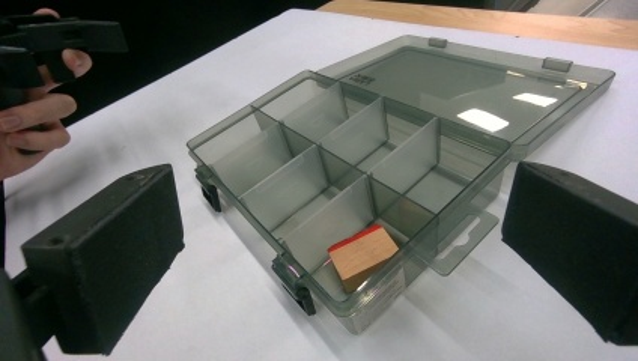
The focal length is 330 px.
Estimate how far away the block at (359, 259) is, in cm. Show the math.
True size ≈ 3.6 cm
Endpoints: (337, 271), (395, 241)
Size in the image = √((395 − 337)² + (271 − 241)²) = 65 px
Distance = focal length × true size / size in the image = 330 × 3.6 / 65 = 18.3 cm
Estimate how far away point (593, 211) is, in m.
0.06
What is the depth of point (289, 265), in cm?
16.1
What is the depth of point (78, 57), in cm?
29.4
